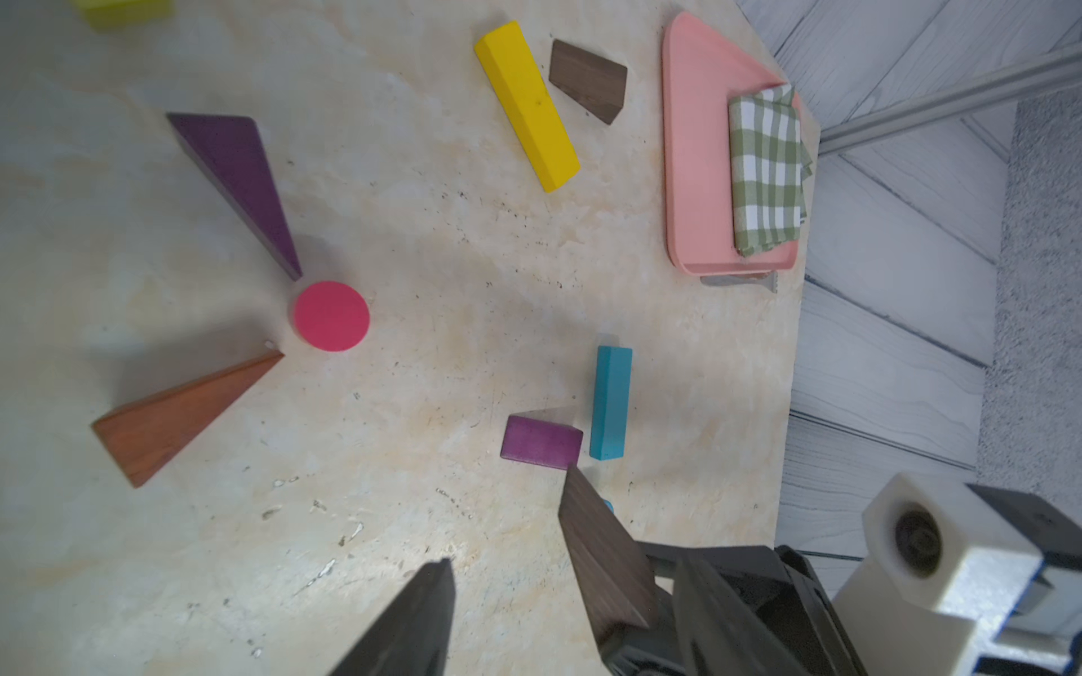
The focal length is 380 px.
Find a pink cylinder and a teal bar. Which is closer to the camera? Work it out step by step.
Pink cylinder: pixel (331, 316), depth ≈ 17.0 cm
Teal bar: pixel (610, 400), depth ≈ 31.8 cm
Depths: 17.0 < 31.8
Closer: pink cylinder
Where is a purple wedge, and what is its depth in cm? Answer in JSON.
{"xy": [240, 182], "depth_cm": 14.9}
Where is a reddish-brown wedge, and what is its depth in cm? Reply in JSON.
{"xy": [175, 416], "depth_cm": 14.2}
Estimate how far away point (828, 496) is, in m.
0.612
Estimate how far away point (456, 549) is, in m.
0.252
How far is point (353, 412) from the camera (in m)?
0.205
